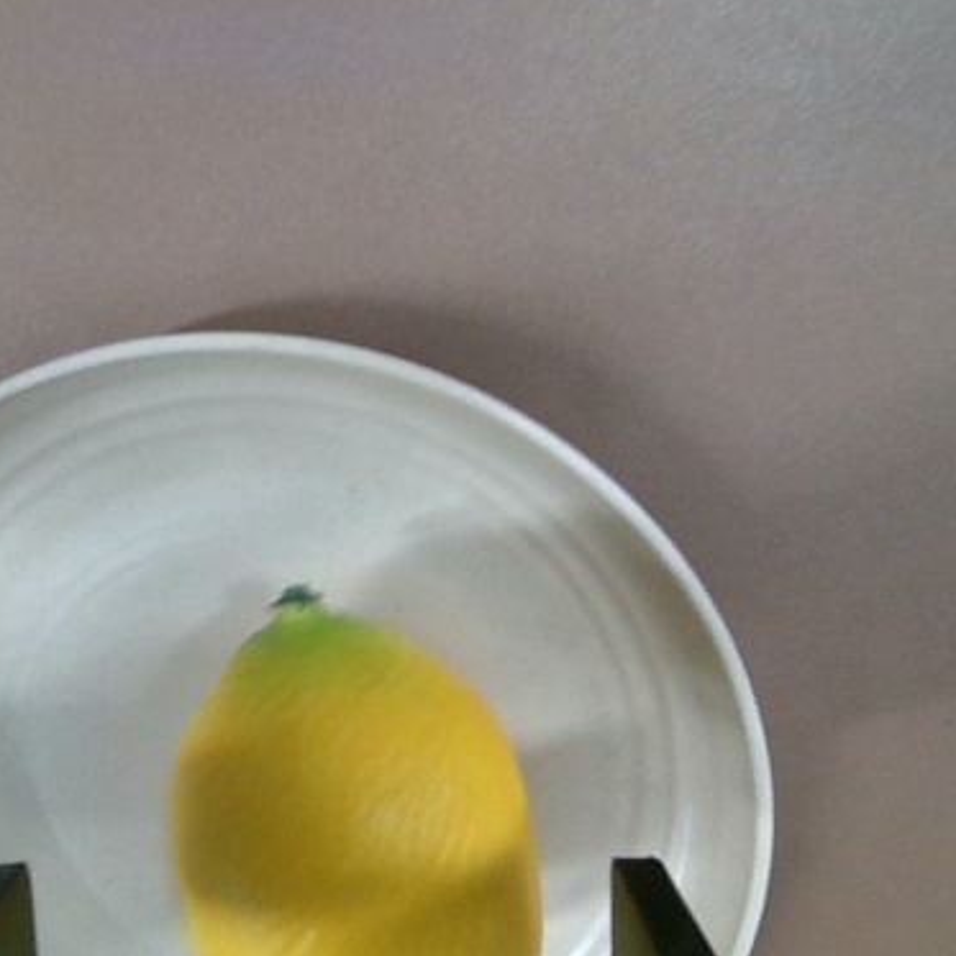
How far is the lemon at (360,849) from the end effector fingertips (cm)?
~1.6 cm
